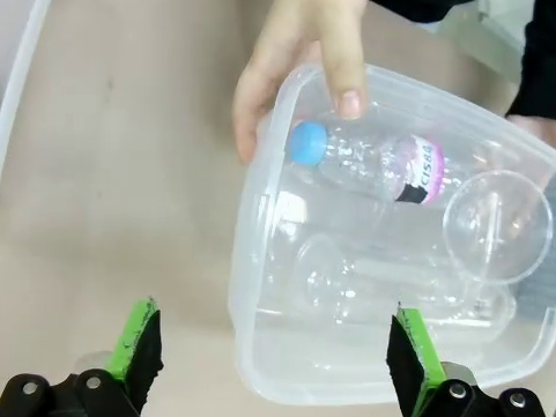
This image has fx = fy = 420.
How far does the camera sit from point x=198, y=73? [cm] 35.8
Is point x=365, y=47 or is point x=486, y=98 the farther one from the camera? point x=486, y=98
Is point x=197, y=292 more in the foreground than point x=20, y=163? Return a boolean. False
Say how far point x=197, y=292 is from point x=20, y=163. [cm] 19.3
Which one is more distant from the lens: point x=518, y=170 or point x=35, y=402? point x=518, y=170
